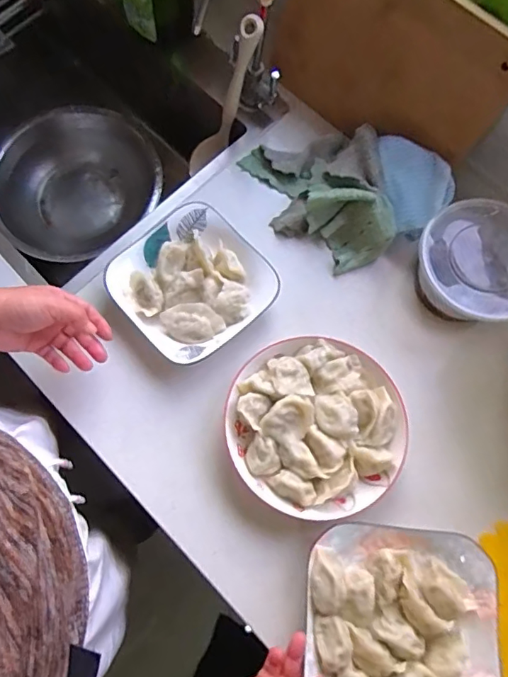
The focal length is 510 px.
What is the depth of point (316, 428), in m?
0.552
